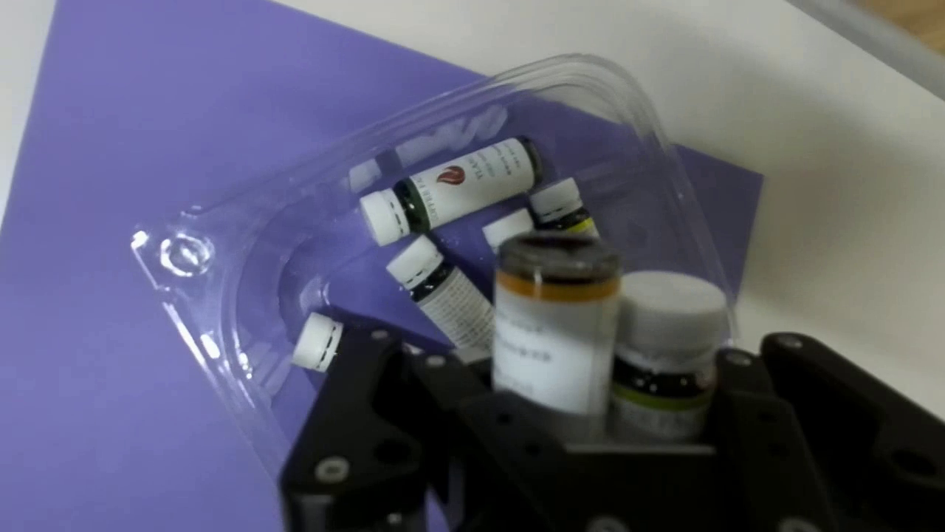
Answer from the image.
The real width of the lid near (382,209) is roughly 16 millimetres.
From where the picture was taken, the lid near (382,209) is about 218 millimetres away.
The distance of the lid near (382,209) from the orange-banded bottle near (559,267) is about 128 millimetres.
